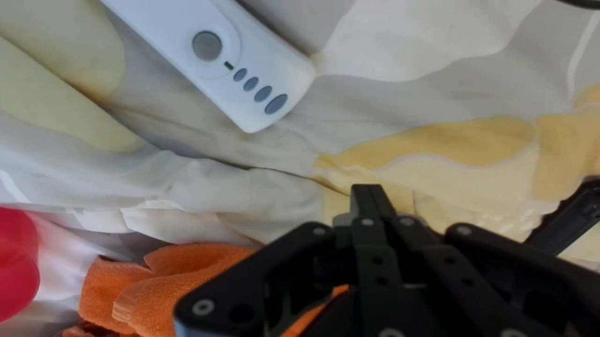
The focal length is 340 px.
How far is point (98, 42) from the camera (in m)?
0.18
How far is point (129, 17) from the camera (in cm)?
16.7
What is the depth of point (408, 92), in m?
0.22
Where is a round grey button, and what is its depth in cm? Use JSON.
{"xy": [206, 46], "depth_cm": 17.7}
